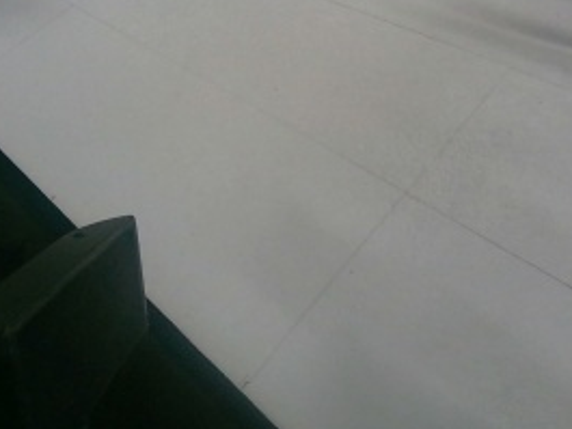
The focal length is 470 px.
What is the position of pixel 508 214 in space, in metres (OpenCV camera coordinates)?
(0.096, 0.000, 0.195)

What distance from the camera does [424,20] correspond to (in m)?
0.27

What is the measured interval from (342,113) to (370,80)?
0.03 meters

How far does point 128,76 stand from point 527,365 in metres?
0.28

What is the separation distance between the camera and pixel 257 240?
222 mm

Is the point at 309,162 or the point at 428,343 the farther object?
the point at 309,162

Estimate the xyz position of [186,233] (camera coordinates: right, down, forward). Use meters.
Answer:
(-0.048, 0.009, 0.234)

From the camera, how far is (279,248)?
0.22 m

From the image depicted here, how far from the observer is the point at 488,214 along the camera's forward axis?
7.78 inches

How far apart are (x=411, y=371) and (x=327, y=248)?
0.06 metres

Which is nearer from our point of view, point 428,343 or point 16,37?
point 428,343

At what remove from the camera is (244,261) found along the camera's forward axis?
0.715 feet

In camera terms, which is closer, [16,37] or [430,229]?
[430,229]

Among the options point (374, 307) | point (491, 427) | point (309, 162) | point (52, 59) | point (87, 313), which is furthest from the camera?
point (52, 59)

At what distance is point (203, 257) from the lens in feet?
0.74

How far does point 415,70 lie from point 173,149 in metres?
0.14

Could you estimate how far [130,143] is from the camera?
275 mm

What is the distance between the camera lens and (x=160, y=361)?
20.7cm

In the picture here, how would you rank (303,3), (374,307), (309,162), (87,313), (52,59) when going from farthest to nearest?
(52,59) → (303,3) → (309,162) → (374,307) → (87,313)

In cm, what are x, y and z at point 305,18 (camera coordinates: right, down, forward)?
(1.3, -12.4, 29.2)

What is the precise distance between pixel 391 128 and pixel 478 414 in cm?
13.6

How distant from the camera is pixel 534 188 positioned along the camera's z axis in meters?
0.20

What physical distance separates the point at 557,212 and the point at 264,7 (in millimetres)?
221
